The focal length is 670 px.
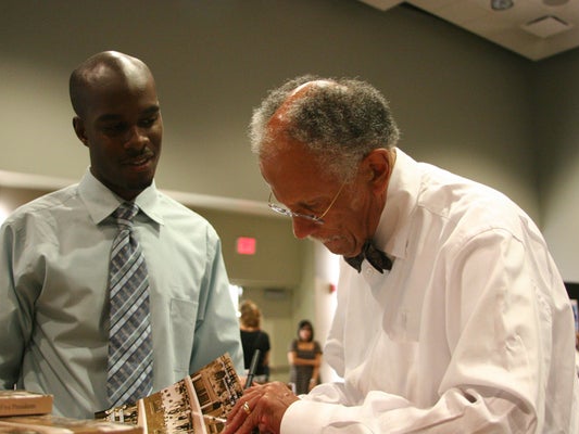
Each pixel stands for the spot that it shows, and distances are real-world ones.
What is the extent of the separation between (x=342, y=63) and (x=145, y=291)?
183 inches

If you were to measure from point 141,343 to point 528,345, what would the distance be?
86 cm

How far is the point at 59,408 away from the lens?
1443mm

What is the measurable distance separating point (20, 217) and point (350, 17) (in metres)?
4.95

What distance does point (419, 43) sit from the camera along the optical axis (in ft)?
21.5

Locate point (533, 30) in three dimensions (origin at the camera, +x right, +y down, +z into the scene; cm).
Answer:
(248, -189, 677)

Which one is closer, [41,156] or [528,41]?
[41,156]

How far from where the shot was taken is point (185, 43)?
4.86 m

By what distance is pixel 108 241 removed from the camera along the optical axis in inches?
62.7

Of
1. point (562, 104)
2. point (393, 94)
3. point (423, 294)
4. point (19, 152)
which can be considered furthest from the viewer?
point (562, 104)

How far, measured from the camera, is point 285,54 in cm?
546

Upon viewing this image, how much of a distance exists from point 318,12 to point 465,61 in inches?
78.7

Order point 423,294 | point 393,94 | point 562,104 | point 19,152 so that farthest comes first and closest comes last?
point 562,104 > point 393,94 > point 19,152 > point 423,294

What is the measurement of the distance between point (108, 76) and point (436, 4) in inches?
209

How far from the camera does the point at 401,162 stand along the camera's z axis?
126cm

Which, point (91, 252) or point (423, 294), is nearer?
point (423, 294)

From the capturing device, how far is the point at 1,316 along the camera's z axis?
4.70ft

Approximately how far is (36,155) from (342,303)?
3.15 meters

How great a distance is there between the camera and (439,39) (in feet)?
22.2

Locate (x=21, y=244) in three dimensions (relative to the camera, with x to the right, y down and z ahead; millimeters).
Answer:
(-610, 63, 1515)

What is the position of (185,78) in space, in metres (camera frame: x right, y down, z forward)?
(-0.75, -1.00, 4.82)

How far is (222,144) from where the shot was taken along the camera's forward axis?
492 centimetres
